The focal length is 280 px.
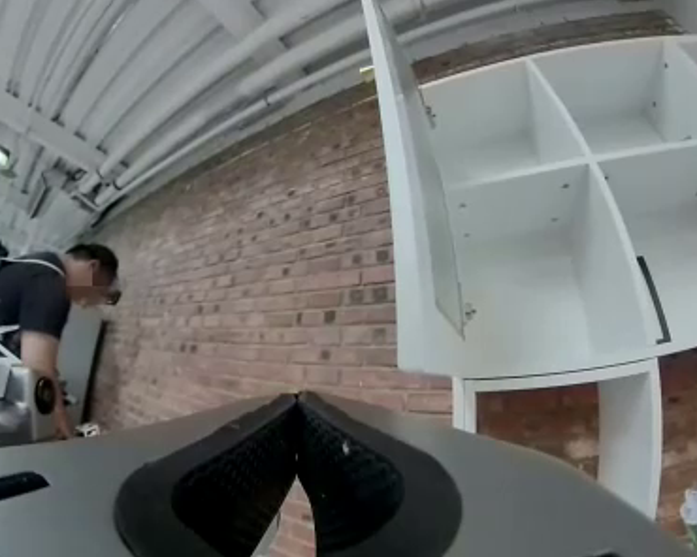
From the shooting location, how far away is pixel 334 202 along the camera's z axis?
1014 millimetres

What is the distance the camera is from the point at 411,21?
92.9cm

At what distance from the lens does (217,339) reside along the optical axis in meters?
1.037

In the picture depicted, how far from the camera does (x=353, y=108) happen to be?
114.9cm

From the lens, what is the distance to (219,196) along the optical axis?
1.358m

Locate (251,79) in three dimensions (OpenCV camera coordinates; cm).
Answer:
(-42.7, -94.2, 110.9)

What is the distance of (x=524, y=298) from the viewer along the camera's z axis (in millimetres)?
394

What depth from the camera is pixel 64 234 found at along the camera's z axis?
2444 mm

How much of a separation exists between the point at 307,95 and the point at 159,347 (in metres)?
1.494

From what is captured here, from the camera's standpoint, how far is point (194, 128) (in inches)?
51.94

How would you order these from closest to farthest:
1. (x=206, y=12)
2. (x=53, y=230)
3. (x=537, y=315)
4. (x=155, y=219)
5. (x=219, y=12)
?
(x=537, y=315) < (x=219, y=12) < (x=206, y=12) < (x=155, y=219) < (x=53, y=230)

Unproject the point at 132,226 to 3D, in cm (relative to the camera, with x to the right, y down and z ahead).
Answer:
(-168.6, -39.8, 182.2)

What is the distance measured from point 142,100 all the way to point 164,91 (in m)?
0.220

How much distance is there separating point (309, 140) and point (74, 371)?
200.2 cm

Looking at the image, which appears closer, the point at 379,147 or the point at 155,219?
the point at 379,147

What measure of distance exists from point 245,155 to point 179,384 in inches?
47.25

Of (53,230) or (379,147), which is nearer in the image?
(379,147)
